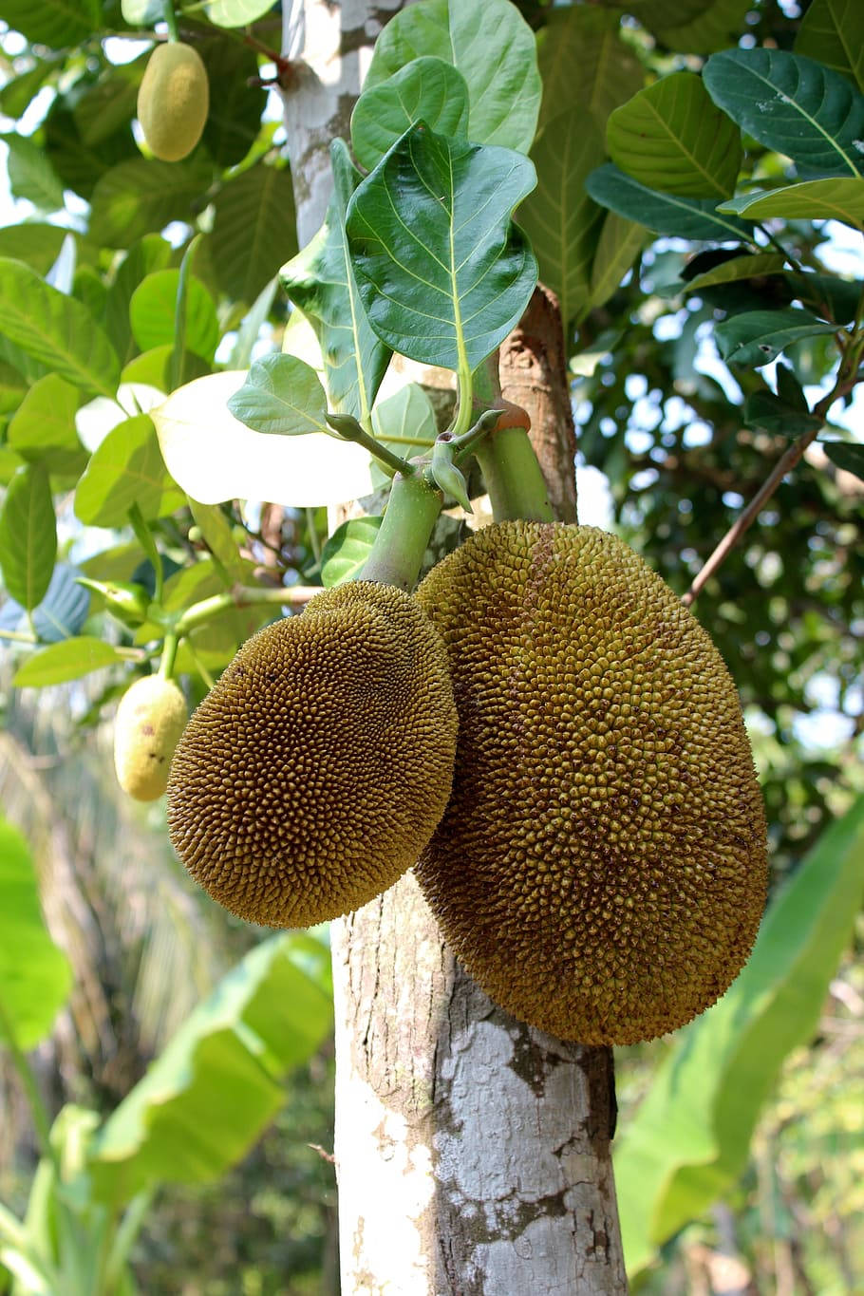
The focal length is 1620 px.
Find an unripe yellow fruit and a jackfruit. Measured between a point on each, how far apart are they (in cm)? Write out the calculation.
Unripe yellow fruit: at (174, 100), depth ≈ 134.7 cm
Jackfruit: at (591, 787), depth ≈ 96.2 cm
Difference in the image plane ≈ 62.2 cm
Depth difference = 134.7 - 96.2 = 38.5 cm
Total distance = √(difference in the image plane² + depth difference²) = √(62.2² + 38.5²) = 73.2 cm
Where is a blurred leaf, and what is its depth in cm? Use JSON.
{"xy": [217, 1075], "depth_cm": 336.3}
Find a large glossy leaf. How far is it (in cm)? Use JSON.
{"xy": [337, 304], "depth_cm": 110.5}
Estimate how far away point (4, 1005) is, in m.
3.418
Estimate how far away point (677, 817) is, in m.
0.965
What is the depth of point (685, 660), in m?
1.008
